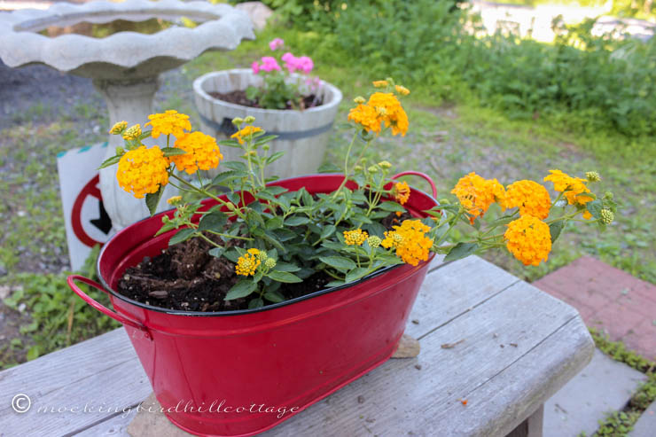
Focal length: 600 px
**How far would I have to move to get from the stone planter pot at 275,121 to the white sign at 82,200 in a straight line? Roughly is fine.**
0.5 metres.

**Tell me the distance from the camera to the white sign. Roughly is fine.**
1.4 metres.

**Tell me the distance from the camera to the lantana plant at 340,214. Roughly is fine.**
0.8 metres.

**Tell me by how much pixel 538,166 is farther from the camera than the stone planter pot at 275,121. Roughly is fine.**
0.6 metres.

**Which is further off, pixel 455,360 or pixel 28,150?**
Pixel 28,150.

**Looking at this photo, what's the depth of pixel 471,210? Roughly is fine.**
0.7 metres.

